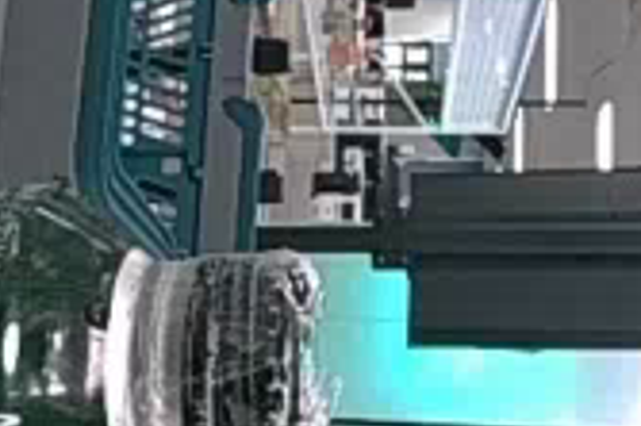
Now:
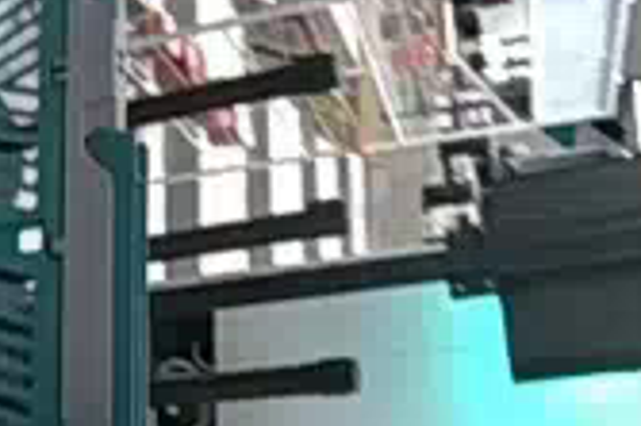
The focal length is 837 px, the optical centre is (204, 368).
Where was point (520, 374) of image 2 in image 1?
[415, 340]
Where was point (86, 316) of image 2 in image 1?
[218, 223]
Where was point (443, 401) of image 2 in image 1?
[336, 362]
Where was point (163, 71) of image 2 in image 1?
hidden
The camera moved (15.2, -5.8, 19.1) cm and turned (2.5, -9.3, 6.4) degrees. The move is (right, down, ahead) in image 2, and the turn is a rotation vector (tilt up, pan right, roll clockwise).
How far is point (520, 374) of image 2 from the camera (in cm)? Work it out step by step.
Same point in image 1: (415, 340)
Lens distortion: small
Without the rotation = (415, 340) rotated by (-2.5, 9.3, -6.4) degrees = (564, 343)
Parallax in x = 564 - 520 = 44 px
Pixels from centre = 564 - 204 = 360 px
Depth = (focal length * move right - pixels from centre * move ahead) / parallax = (837 * 15.2 - 360 * 19.1) / 44 = (12722.4 - 6876) / 44 = 5846.4 / 44 = 132.9 cm
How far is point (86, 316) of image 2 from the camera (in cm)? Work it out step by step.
Same point in image 1: (218, 223)
Lens distortion: small
Without the rotation = (218, 223) rotated by (-2.5, 9.3, -6.4) degrees = (340, 250)
Parallax in x = 340 - 86 = 254 px
Pixels from centre = 340 - 204 = 136 px
Depth = (focal length * move right - pixels from centre * move ahead) / parallax = (837 * 15.2 - 136 * 19.1) / 254 = (12722.4 - 2597.6) / 254 = 10124.8 / 254 = 39.9 cm
